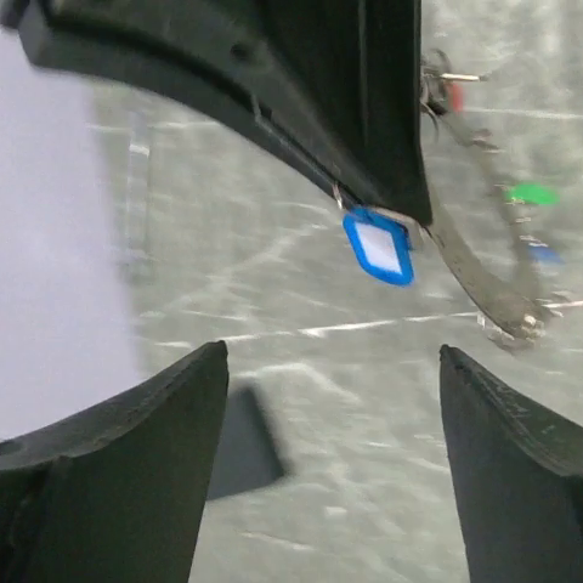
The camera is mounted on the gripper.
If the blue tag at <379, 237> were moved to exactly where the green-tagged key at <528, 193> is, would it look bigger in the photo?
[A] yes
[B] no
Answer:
B
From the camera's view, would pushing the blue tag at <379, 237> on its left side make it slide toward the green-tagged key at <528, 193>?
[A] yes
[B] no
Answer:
A
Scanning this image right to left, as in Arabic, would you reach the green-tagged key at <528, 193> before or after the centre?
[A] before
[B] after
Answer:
A
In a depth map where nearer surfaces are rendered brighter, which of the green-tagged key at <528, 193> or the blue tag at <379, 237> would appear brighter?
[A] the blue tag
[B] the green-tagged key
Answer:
A
